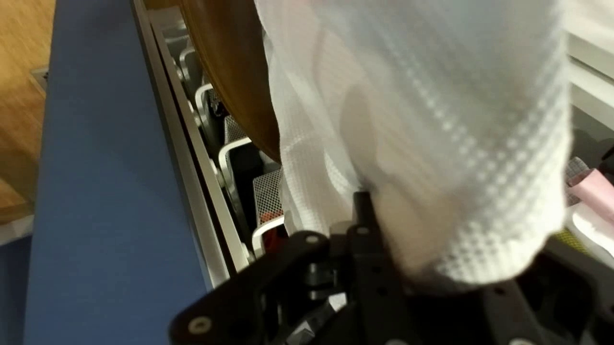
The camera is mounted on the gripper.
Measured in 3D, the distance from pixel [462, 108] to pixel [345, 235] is 0.06 meters.
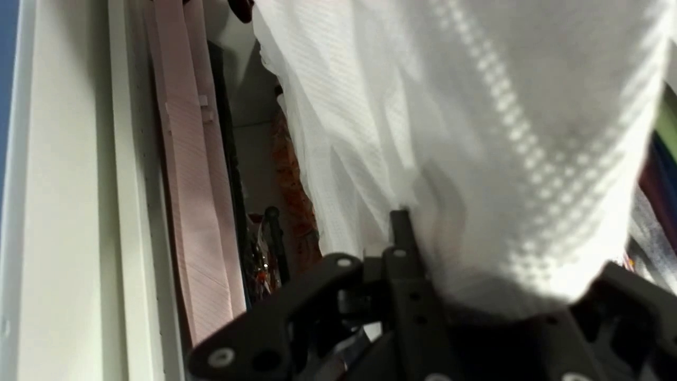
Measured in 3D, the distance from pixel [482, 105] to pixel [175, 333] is 0.36 meters.
